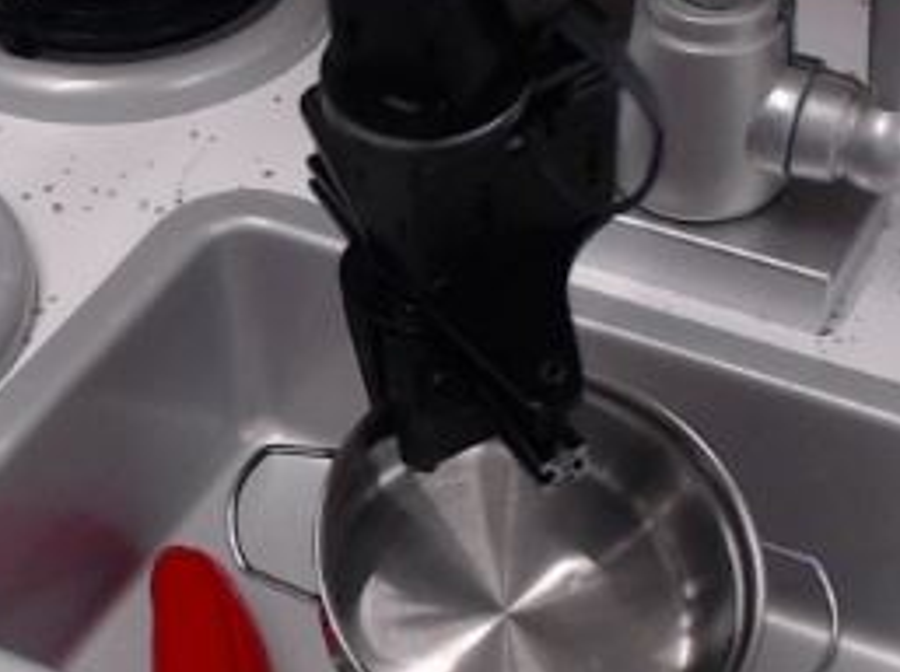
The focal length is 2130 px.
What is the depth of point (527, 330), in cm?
41.5
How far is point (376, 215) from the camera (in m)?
0.43
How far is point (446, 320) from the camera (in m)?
0.42
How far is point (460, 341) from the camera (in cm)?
43.2
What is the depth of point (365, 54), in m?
0.39
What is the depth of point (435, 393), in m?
0.44
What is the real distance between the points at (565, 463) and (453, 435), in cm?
5.0
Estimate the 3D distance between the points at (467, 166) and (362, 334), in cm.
6.9
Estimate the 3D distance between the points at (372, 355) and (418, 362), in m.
0.03
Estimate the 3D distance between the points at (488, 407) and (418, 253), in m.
0.04
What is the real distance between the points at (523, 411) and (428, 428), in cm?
3.1
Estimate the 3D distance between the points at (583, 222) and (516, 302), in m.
0.03
